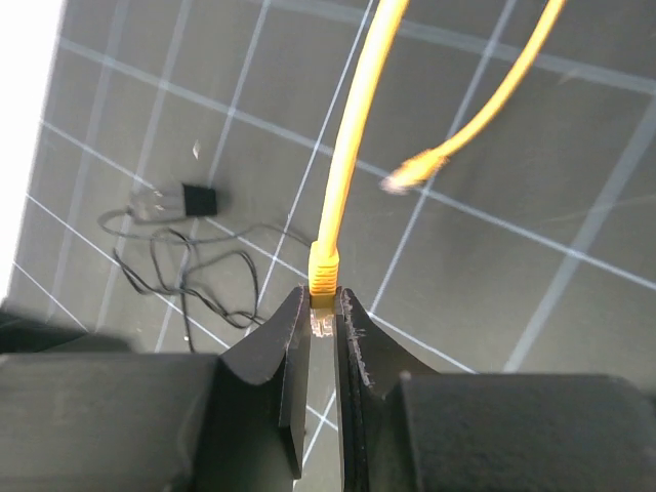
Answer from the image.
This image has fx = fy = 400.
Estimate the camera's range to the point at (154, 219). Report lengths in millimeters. 381 mm
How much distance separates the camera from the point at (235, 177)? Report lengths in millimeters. 389 mm
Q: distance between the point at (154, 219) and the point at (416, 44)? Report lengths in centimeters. 27.7 cm
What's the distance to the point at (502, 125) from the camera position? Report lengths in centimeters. 27.6 cm
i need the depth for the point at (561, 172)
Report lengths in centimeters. 26.1 cm
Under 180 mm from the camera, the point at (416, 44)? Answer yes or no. No
